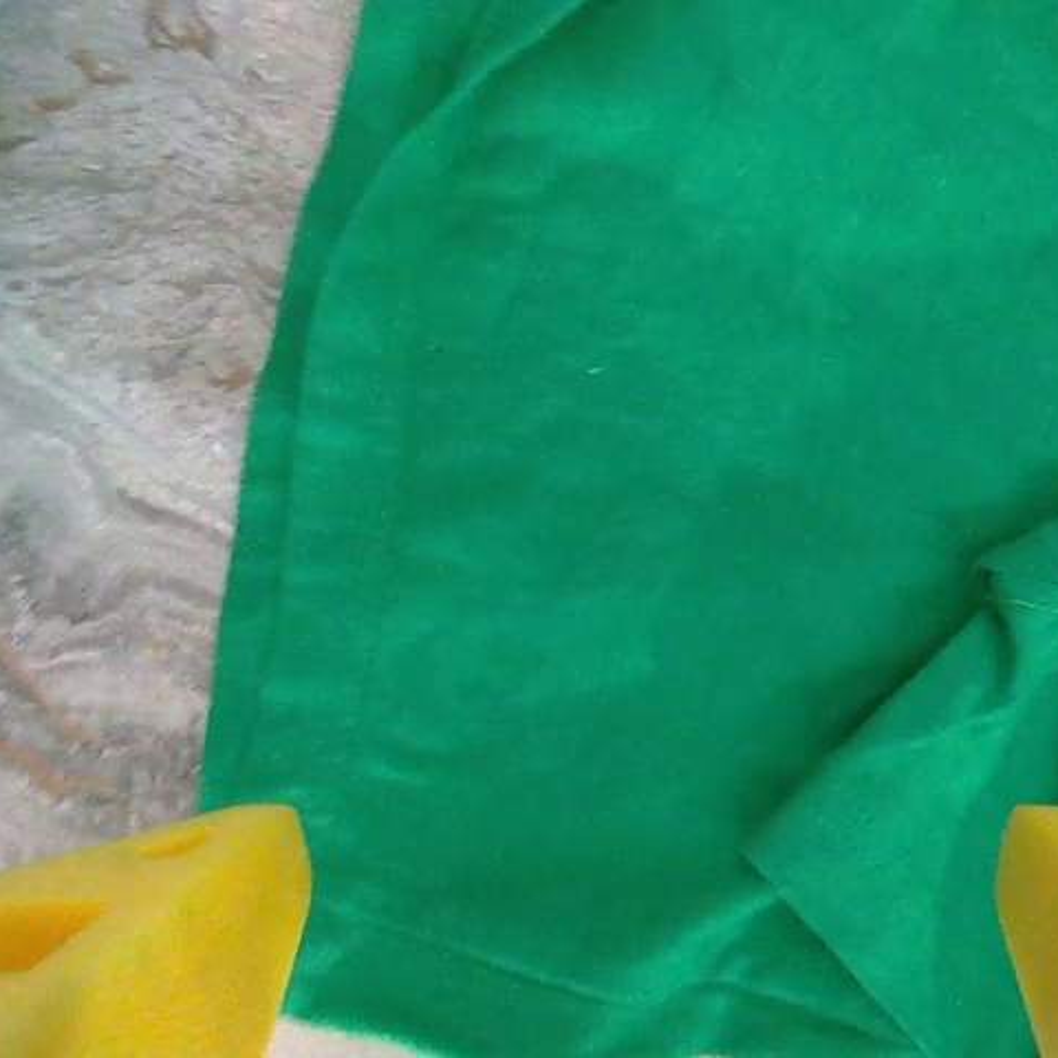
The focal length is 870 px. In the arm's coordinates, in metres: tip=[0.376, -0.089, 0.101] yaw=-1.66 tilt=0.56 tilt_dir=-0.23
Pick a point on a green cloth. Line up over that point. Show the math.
Green cloth: at (792, 457)
Going straight down, the gripper lands at: (618, 749)
Error right in the picture ~ 0.036 m
Error up in the picture ~ 0.058 m
Picture right, in the arm's axes = (cos(yaw), sin(yaw)) = (cos(-1.66), sin(-1.66)) = (-0.089, -0.996)
Picture up, in the arm's axes = (-sin(yaw), cos(yaw)) = (0.996, -0.089)
Move = error right * picture right + error up * picture up = 0.036 * (-0.089, -0.996) + 0.058 * (0.996, -0.089) = (0.055, -0.041) m
New position = tip + move = (0.376, -0.089) + (0.055, -0.041) = (0.431, -0.130) m
Distance to move = sqrt(0.055**2 + (-0.041)**2) = 0.069 m
Already lined up (within 0.02 m)? 0.069 >= 0.02, so no
